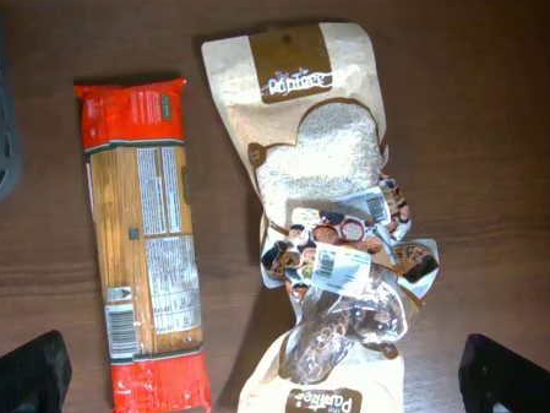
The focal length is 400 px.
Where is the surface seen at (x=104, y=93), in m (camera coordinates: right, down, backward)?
(-0.147, -0.098, -0.340)

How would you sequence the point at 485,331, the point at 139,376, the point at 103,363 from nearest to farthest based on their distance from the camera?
the point at 139,376 < the point at 103,363 < the point at 485,331

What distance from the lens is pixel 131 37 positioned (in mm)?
376

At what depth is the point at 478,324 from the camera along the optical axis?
1.340ft

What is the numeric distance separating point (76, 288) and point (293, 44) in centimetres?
30.1

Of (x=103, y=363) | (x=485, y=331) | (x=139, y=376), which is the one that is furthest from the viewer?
(x=485, y=331)

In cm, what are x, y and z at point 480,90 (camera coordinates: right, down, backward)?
(21.9, -12.4, -42.5)

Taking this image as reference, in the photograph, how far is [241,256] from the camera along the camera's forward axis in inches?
14.88

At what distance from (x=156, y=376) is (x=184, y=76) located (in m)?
0.272

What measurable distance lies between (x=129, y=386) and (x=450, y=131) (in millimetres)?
390

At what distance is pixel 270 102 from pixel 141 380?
26.9 cm

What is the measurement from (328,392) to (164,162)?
256 mm

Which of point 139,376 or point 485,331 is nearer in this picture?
point 139,376

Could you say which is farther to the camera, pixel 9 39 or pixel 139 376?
pixel 9 39

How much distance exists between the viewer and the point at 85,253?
0.358 meters

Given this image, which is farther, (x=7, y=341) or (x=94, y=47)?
(x=94, y=47)

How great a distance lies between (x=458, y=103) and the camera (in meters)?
0.421

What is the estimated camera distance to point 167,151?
0.344 meters

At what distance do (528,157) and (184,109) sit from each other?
364mm

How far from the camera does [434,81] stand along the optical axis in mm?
418

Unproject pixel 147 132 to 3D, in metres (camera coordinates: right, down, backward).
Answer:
(-0.110, -0.063, -0.340)

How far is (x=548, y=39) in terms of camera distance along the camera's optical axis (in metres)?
0.441

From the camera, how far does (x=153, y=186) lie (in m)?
0.337
